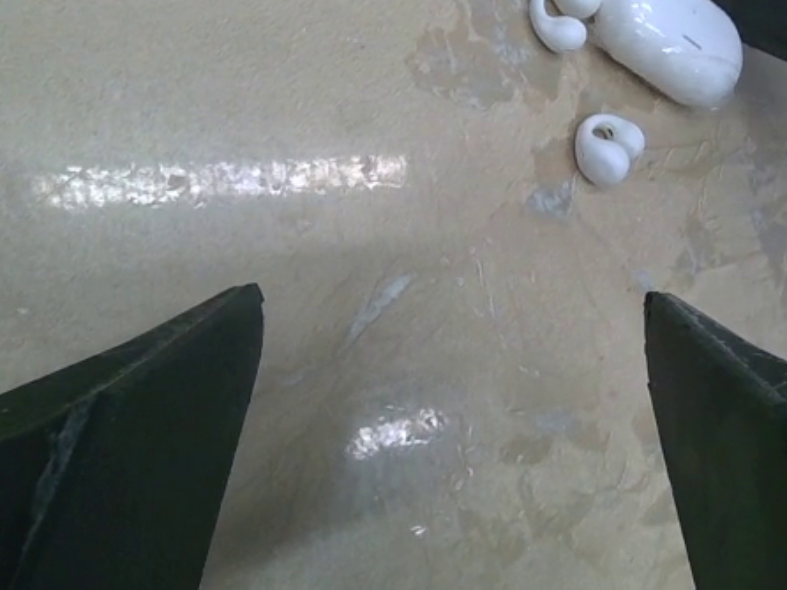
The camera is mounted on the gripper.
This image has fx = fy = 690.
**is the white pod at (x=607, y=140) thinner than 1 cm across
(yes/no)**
No.

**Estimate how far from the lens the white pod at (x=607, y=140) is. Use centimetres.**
22.9

